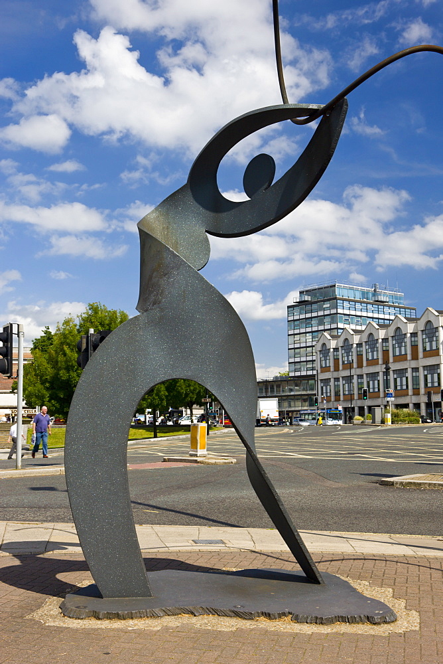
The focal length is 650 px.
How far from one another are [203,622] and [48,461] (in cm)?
1888

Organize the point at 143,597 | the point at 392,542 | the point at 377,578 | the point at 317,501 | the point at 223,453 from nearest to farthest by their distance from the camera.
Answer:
1. the point at 143,597
2. the point at 377,578
3. the point at 392,542
4. the point at 317,501
5. the point at 223,453

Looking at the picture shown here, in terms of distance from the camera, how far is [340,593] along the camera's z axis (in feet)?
17.6

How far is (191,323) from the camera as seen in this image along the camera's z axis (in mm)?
5730

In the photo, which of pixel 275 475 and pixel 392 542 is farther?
pixel 275 475

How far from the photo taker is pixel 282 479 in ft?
51.4

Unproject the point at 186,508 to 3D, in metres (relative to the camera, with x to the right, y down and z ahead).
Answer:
(-0.60, 3.06, 11.22)

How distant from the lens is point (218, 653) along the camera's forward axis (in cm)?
420

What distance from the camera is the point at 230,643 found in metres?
4.38

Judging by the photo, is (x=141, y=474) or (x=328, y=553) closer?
(x=328, y=553)

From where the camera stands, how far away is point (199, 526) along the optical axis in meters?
9.27

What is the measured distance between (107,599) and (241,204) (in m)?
3.62

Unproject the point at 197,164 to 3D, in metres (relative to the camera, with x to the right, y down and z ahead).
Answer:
(-0.22, -1.57, 6.08)

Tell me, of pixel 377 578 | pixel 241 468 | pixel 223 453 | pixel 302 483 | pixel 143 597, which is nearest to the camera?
pixel 143 597

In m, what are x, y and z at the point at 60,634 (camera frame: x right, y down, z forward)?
(-1.14, 2.13, 4.56)

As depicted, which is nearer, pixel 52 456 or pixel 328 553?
pixel 328 553

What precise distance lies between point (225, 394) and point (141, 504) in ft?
22.0

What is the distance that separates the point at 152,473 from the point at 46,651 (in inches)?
529

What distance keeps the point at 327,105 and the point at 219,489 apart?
993 centimetres

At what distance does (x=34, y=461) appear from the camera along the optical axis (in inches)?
882

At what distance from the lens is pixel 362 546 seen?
775 cm

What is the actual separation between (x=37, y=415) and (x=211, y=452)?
281 inches

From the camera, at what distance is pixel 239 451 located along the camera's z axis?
87.5 feet
